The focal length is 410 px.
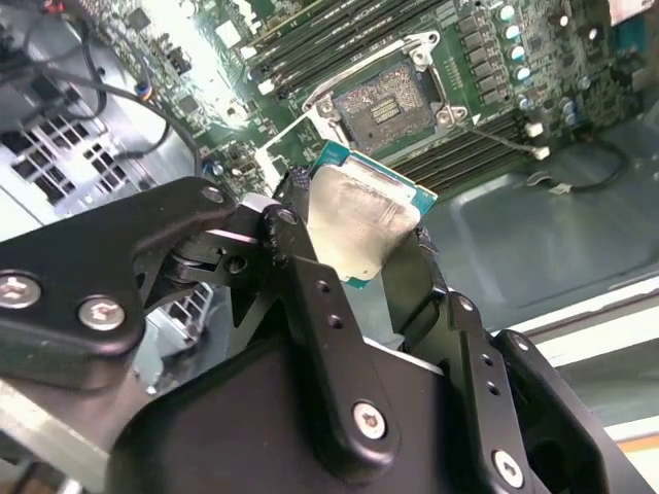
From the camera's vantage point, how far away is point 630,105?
0.286 meters

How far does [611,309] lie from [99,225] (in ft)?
0.731

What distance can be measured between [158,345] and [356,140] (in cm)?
22.1

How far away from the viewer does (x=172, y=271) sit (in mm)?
99

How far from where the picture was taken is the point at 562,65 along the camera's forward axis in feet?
0.893

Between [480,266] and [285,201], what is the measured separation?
0.586ft

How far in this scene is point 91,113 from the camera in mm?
313

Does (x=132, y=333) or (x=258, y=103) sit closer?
(x=132, y=333)

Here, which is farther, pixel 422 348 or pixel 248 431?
pixel 422 348

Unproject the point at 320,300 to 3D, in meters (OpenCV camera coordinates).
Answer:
(-0.001, 0.011, 0.082)

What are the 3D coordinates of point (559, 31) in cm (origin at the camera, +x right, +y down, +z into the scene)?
(14.9, -13.8, 26.0)

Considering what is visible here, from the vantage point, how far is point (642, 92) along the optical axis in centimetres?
27.4

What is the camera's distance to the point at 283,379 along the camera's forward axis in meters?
0.070

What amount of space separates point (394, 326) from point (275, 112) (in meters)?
0.211

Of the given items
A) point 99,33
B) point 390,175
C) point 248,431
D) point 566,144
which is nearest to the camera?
point 248,431

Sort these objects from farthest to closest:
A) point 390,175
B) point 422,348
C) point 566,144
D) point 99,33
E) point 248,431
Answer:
point 566,144, point 99,33, point 390,175, point 422,348, point 248,431

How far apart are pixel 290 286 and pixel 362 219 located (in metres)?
0.069

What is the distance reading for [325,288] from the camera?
0.287 feet

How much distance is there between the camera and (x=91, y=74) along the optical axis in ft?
0.888

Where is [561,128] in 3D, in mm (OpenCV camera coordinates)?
(172, -86, 298)

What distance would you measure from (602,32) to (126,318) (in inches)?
12.71

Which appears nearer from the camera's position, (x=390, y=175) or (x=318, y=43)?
(x=390, y=175)

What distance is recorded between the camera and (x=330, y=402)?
0.061 metres
